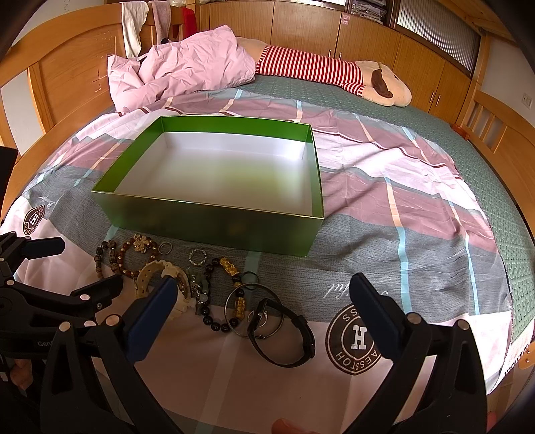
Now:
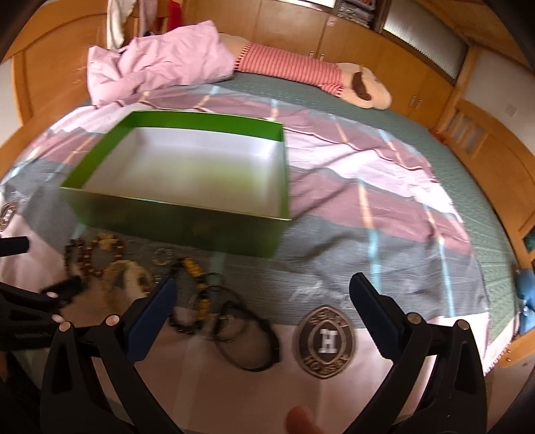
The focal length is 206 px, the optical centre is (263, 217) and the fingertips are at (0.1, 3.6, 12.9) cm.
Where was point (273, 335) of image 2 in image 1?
[307, 332]
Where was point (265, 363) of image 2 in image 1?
[298, 359]
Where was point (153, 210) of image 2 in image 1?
[187, 212]
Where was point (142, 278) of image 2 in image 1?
[178, 278]
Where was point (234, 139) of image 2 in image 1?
[262, 141]
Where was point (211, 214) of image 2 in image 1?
[245, 214]
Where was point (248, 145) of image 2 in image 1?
[277, 147]
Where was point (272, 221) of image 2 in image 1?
[305, 220]
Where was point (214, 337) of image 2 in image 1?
[250, 334]
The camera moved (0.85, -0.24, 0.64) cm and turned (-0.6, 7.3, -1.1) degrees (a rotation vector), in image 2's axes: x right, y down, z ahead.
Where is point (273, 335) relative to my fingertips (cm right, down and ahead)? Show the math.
Match in image 1: (307, 332)
Lens distortion: too large to triangulate
Estimated depth ≈ 17.1 cm
Right of the camera ≈ 0.9 cm
Down from the camera ≈ 11.1 cm
From the fingertips = (right, down, depth) - fingertips = (0.9, 11.1, 17.1) - (0.1, 3.6, 12.9) = (0.8, 7.5, 4.2) cm
Between the fingers? no
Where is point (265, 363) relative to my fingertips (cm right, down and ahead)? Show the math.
Match in image 1: (298, 359)
Lens distortion: too large to triangulate
Estimated depth ≈ 15.8 cm
Right of the camera ≈ 0.1 cm
Down from the camera ≈ 13.7 cm
From the fingertips = (right, down, depth) - fingertips = (0.1, 13.7, 15.8) - (0.1, 3.6, 12.9) = (0.0, 10.1, 2.9) cm
Between the fingers? no
